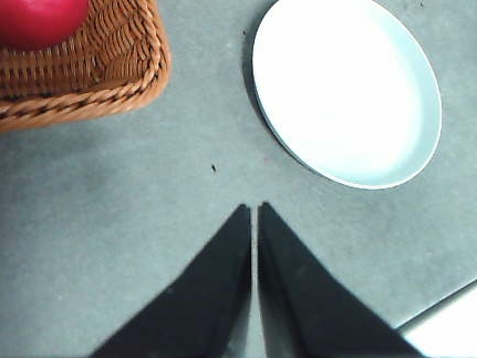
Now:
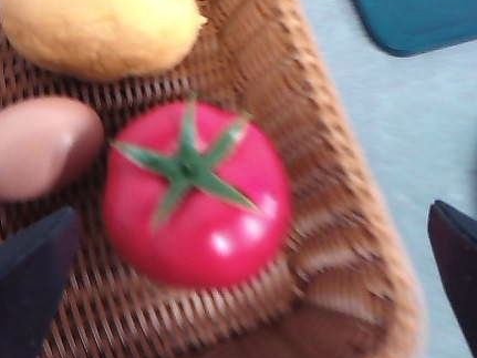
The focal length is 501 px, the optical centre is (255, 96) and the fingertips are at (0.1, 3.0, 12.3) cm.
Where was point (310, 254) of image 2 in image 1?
[108, 49]
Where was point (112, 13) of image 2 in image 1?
out of view
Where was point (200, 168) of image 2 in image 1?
out of view
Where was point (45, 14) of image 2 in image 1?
out of view
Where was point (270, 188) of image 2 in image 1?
out of view
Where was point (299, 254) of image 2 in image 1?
[101, 50]
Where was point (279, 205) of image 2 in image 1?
out of view
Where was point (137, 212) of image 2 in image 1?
out of view
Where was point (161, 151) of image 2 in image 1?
out of view
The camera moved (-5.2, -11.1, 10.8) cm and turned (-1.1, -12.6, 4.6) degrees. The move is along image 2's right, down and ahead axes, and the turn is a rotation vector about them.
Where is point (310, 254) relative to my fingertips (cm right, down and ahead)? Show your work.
In image 1: (108, 49)
Lens distortion: small
With the camera's turn undone = (108, 49) rotated by (1.1, 12.6, -4.6) degrees = (218, 48)
Disparity in y = 48 − 254 = -206 px
Pixels from centre = 48 − 96 = -48 px
Depth = (focal length × move down − pixels from centre × move ahead) ÷ disparity = (501 × (-11.1) − (-48) × 10.8) ÷ (-206) = (-5561.1 − (-518.4)) ÷ (-206) = -5042.7 ÷ (-206) = 24.5 cm
Right of the camera = (x − centre x) × depth ÷ focal length = (310 − 255) × 24.5 ÷ 501 = 2.7 cm
Down from the camera = (y − centre y) × depth ÷ focal length = (254 − 96) × 24.5 ÷ 501 = 7.7 cm
Offset = (right, down, depth) − fingertips = (2.7, 7.7, 24.5) − (0.1, 3.0, 12.3) = (2.6, 4.7, 12.2) cm
Between the fingers? no
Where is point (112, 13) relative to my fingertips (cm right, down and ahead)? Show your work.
In image 1: out of view, so can't triangulate
Depth by eye ≈ 23.3 cm
Right of the camera = (x − centre x) × depth ÷ focal length = (112 − 255) × 23.3 ÷ 501 = -6.7 cm
Down from the camera = (y − centre y) × depth ÷ focal length = (13 − 96) × 23.3 ÷ 501 = -3.9 cm
Offset = (right, down, depth) − fingertips = (-6.7, -3.9, 23.3) − (0.1, 3.0, 12.3) = (-6.8, -6.9, 11.0) cm
Between the fingers? no
